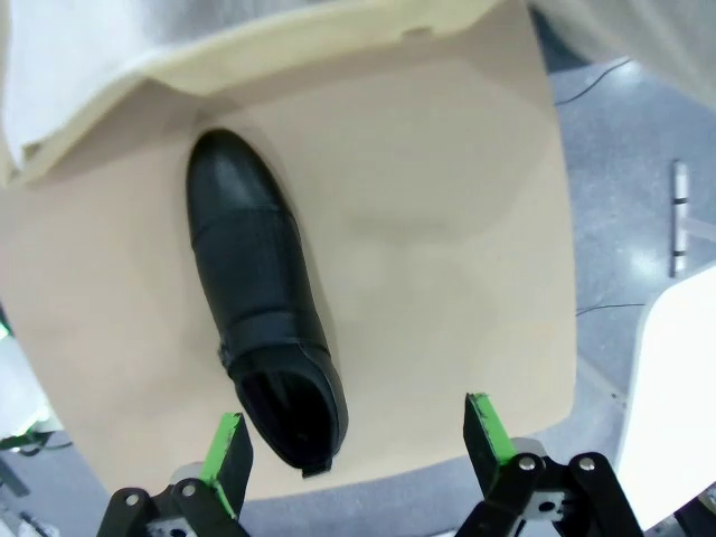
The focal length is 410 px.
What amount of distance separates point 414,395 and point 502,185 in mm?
201

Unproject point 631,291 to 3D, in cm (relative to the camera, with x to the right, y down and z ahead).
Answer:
(97.2, 3.3, 116.4)

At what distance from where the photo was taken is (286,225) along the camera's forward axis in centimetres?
28.1

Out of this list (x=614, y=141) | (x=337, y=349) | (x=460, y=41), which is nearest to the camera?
(x=460, y=41)

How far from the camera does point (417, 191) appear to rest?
11.98 inches

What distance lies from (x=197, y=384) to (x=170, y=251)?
0.136 metres

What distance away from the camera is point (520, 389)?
35.1cm

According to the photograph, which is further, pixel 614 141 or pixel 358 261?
pixel 614 141

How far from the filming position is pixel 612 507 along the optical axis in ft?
0.226

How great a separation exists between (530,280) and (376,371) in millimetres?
157

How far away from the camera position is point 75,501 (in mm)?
1532

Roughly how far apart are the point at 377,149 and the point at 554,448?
153.8 cm

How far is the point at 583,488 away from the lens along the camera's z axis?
0.077 meters

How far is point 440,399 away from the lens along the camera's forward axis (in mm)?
363

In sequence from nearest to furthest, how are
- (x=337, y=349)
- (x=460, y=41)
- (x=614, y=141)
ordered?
(x=460, y=41), (x=337, y=349), (x=614, y=141)

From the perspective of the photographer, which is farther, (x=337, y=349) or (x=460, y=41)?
(x=337, y=349)

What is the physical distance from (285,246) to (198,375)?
0.182 meters

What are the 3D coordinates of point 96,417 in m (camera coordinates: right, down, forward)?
(-0.305, 0.166, 0.414)

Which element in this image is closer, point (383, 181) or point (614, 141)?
point (383, 181)

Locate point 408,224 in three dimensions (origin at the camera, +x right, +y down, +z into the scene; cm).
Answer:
(4.8, -4.5, 31.4)

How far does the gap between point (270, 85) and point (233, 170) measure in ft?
0.263

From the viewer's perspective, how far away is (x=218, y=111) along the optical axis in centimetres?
29.8

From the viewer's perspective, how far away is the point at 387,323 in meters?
0.344
